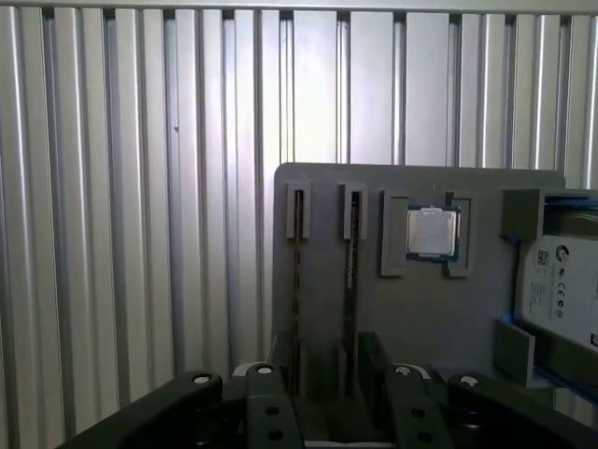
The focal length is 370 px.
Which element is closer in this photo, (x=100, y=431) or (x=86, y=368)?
(x=100, y=431)

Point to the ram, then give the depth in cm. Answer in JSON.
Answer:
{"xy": [297, 271], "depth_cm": 25.2}

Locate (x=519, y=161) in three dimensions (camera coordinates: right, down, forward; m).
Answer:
(0.158, -0.048, 0.263)

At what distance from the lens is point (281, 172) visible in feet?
0.822

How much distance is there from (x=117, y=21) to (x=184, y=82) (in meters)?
0.060

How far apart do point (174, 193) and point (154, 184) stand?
0.047 feet

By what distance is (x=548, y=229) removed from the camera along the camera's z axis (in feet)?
0.742

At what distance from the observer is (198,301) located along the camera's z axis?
261 millimetres

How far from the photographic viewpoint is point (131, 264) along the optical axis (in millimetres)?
258

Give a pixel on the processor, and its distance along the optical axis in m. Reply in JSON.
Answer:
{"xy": [432, 233], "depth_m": 0.248}

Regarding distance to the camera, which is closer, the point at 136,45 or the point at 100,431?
the point at 100,431

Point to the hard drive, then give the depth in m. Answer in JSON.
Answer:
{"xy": [561, 291], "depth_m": 0.216}

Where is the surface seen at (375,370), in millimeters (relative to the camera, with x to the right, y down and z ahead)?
(24, 45, 117)

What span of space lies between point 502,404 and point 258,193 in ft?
0.642

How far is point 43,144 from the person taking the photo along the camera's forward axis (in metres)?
0.250

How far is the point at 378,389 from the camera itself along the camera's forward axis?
115 millimetres

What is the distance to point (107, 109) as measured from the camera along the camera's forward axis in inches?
9.87

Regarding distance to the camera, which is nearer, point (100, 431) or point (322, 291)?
point (100, 431)

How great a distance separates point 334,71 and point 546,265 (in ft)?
0.612

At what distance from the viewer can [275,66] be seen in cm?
25.2
